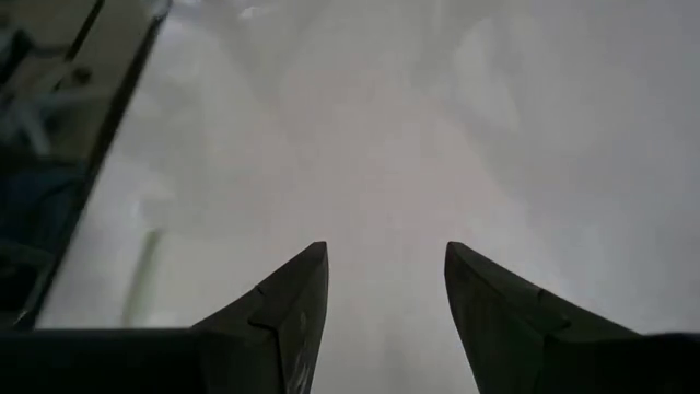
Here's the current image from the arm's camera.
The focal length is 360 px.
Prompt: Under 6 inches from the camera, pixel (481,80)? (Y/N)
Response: N

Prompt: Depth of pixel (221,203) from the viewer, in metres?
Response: 0.264

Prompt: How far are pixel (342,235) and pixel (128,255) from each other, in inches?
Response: 6.4

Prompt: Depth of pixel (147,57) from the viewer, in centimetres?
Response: 37.8

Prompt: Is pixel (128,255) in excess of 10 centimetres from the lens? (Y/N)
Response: Y

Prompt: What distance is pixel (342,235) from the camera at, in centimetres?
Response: 23.0

